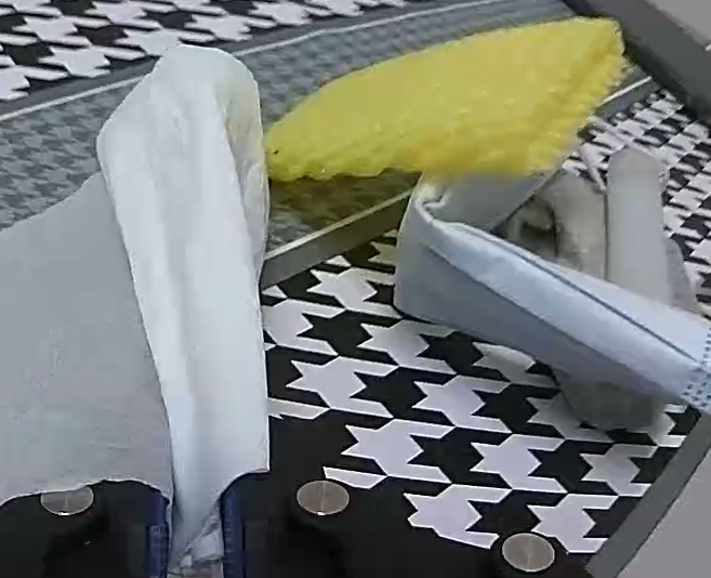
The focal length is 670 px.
Q1. Guess how far the white tissue at pixel (186, 264) is from the lens.
A1. 12.0 centimeters

Q2. Guess how far the surface at (191, 404) is from the lens.
A2. 11.0 centimeters

Q3. Guess how far the surface at (466, 487) is from the lens.
A3. 16.2 centimeters

Q4. Guess how far the surface at (605, 110) is from the lens.
A4. 31.3 centimeters

Q5. Guess how far the surface at (421, 304) is from the lens.
A5. 17.7 centimeters

Q6. Guess how far the surface at (123, 455) is from the lens.
A6. 13.2 centimeters

Q7. So how far away from us is the surface at (419, 93) in this picture?
A7. 16.3 centimeters

Q8. i need the depth for the surface at (700, 467)
A8. 18.1 centimeters

